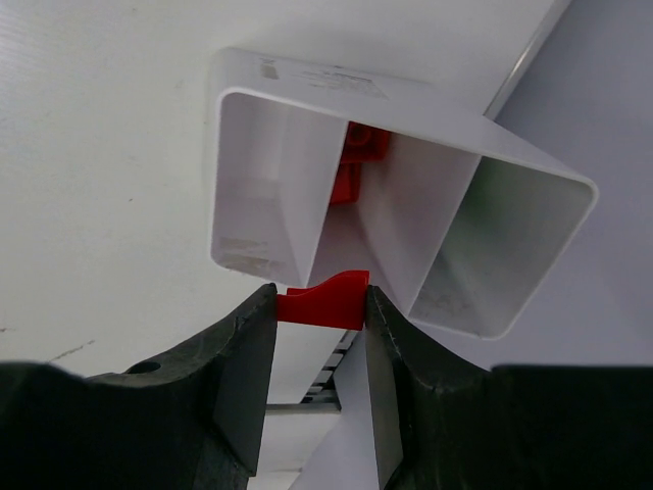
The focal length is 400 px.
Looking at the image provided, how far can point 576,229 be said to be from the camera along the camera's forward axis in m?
0.17

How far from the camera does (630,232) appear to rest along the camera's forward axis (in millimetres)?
230

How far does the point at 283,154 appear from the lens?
0.25 meters

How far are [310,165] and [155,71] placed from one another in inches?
3.84

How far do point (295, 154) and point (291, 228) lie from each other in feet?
0.14

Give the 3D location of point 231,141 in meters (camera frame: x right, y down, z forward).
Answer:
(-0.062, -0.061, 0.240)

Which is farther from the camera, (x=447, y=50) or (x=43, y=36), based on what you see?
(x=447, y=50)

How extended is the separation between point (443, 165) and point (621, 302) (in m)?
0.14

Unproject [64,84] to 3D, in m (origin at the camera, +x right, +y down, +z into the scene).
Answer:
(-0.136, -0.080, 0.200)

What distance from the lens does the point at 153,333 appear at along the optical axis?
1.050ft

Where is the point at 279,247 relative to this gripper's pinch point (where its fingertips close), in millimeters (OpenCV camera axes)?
(-26, -16, 81)

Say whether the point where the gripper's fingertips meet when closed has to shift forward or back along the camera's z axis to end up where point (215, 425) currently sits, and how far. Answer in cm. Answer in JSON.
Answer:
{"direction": "back", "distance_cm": 7.7}

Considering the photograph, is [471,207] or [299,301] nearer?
[299,301]

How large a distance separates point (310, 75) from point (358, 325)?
0.13 metres

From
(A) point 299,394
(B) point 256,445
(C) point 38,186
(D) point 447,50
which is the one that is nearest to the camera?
(B) point 256,445

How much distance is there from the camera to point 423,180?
19.5 cm

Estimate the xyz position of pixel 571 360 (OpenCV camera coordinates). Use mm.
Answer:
(148, 74, 248)

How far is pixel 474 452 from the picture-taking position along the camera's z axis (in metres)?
0.04

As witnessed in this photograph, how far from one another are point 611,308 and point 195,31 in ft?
0.91

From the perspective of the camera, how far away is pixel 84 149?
221 mm

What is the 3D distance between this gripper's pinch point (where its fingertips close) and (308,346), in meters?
0.25

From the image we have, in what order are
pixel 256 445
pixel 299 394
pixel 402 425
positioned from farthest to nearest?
pixel 299 394, pixel 256 445, pixel 402 425

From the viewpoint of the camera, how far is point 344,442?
0.45 m

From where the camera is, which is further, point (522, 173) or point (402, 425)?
point (522, 173)

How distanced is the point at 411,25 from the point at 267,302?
19.2 cm

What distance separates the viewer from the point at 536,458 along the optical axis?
2.9 cm

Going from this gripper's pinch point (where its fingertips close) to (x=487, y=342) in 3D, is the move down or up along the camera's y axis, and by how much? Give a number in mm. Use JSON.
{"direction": "down", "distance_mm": 57}
